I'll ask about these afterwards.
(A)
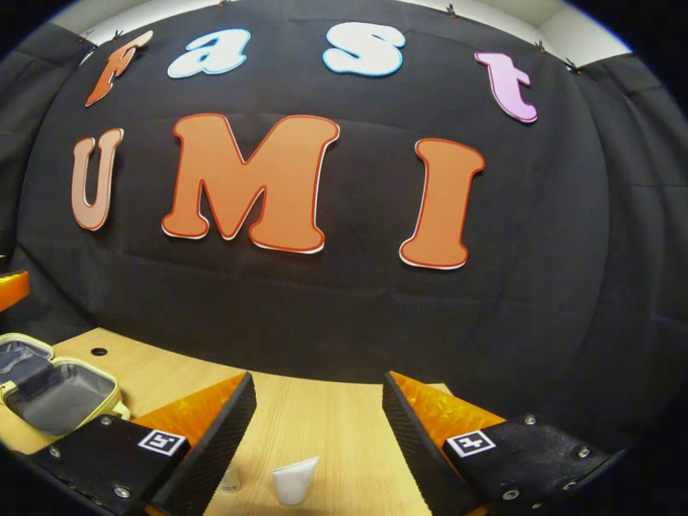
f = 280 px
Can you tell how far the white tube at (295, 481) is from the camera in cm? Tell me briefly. Estimated at 21.5 centimetres.
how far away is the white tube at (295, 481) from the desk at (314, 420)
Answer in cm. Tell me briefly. Roughly 30.9 centimetres in a straight line.
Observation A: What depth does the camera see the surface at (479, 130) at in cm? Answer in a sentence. It's about 55.2 centimetres away.
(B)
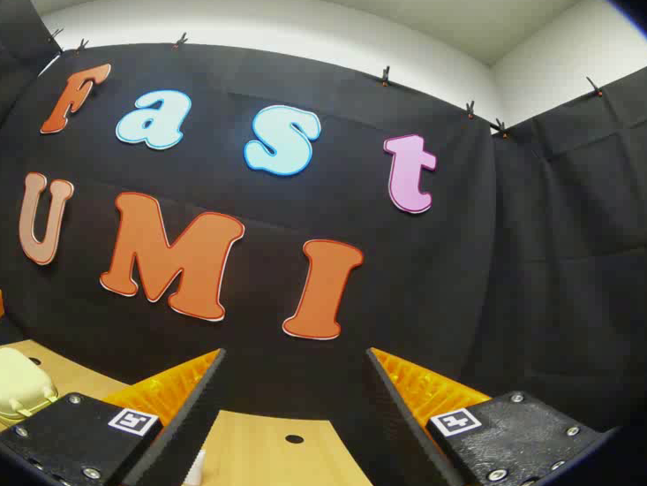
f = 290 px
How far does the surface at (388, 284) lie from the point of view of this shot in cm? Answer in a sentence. That's 79.9 centimetres.
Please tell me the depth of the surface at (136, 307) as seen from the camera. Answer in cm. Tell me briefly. Estimated at 62.6 centimetres.
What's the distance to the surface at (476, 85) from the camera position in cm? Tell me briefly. Around 133.0 centimetres.
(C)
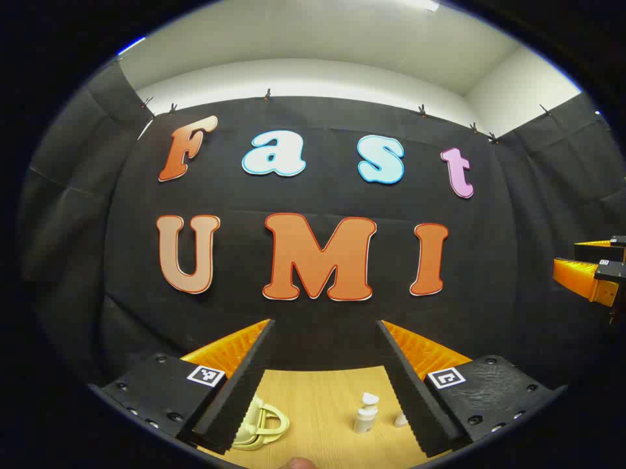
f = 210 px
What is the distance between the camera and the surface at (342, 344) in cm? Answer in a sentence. I'd estimate 65.0 centimetres.
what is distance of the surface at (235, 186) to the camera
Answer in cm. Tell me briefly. Maybe 69.3 centimetres.
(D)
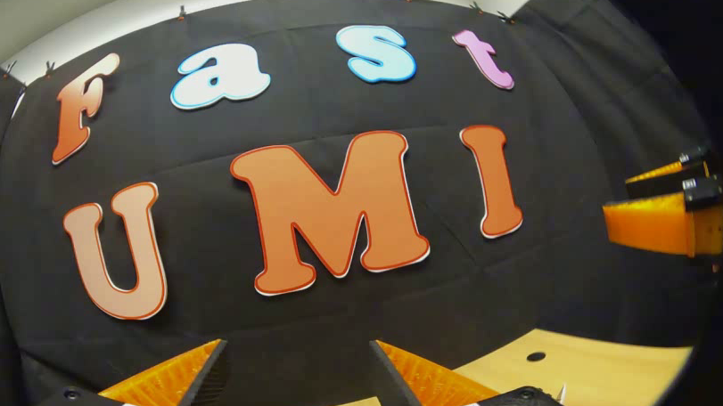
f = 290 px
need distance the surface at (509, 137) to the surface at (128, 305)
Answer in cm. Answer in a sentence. I'd say 104.0 centimetres.
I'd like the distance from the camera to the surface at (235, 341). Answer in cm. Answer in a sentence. Its depth is about 46.8 centimetres.
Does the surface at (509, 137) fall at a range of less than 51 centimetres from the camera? No.
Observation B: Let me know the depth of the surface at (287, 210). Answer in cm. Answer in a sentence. The depth is 74.4 centimetres.
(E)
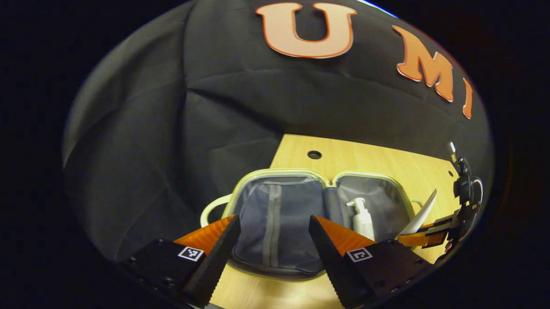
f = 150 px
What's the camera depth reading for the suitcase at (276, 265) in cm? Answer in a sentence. That's 20.0 centimetres.
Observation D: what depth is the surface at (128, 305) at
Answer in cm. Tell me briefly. 41.2 centimetres, roughly.
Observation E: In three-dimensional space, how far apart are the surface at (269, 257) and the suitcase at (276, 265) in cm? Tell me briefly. Close to 2.5 centimetres.
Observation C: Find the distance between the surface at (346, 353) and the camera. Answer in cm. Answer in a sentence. It's roughly 64.8 centimetres from the lens.
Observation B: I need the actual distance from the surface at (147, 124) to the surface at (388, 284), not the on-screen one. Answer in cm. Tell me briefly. ~88.6 centimetres
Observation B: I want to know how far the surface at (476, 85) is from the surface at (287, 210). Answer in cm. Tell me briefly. Somewhere around 154.2 centimetres.
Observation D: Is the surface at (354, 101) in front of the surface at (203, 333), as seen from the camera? No.
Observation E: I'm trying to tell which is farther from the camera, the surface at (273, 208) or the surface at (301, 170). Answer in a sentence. The surface at (301, 170), it's more distant.
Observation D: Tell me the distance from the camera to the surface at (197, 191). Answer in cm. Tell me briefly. 48.8 centimetres.
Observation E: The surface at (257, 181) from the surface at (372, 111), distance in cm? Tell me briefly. approx 48.8 centimetres
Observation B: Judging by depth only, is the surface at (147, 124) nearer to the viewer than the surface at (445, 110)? Yes.
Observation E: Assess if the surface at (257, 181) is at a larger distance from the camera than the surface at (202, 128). No.
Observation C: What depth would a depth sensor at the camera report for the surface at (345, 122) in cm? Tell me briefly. Looks like 74.4 centimetres.
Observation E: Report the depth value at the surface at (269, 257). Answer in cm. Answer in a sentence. That's 21.4 centimetres.
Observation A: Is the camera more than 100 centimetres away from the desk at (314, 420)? No.
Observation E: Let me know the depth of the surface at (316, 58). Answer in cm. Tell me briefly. Close to 34.2 centimetres.
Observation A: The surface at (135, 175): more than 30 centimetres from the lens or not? Yes.
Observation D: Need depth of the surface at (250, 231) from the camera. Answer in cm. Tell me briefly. About 50.0 centimetres.
